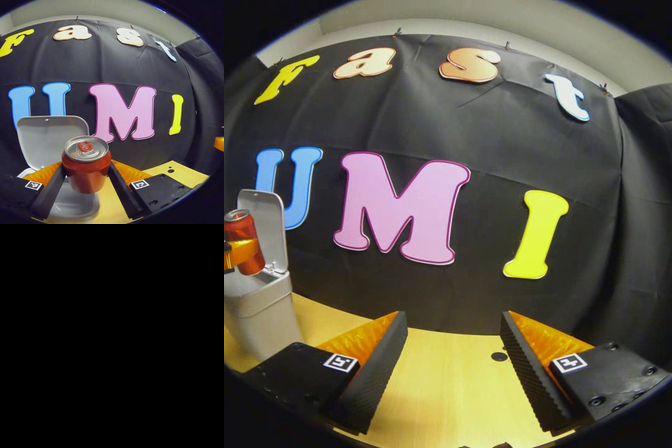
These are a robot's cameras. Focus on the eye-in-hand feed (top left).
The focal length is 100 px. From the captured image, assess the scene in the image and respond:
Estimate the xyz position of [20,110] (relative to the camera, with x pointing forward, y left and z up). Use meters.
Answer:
(0.321, 0.423, 0.011)

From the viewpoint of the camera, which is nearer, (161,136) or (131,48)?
(131,48)

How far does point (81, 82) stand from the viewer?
1.390 ft

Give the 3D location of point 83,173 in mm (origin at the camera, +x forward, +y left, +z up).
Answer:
(87, 27, -76)

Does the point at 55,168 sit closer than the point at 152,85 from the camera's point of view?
Yes

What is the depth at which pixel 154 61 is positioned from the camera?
20.91 inches

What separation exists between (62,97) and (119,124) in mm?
303

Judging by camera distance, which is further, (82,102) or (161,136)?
(161,136)

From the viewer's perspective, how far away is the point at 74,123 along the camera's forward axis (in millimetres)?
221

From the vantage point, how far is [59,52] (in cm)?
38.1

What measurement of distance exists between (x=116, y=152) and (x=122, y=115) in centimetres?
22.5

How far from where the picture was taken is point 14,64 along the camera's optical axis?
0.28 m

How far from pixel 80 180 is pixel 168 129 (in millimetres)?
647

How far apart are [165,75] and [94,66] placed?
0.46 metres

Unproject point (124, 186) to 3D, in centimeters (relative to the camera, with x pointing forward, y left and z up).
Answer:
(6.7, -1.8, -7.7)

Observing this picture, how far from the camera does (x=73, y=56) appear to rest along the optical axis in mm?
406

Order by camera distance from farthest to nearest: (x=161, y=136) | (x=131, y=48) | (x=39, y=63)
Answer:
(x=161, y=136) > (x=131, y=48) > (x=39, y=63)

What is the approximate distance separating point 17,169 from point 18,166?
0.140 feet

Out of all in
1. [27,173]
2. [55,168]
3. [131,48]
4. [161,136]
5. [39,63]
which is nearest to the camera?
[55,168]

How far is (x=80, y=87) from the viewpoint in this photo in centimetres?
42.4

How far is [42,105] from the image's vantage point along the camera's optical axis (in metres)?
0.37

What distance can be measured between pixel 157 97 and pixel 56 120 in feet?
1.74

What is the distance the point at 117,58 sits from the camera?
47.3 centimetres
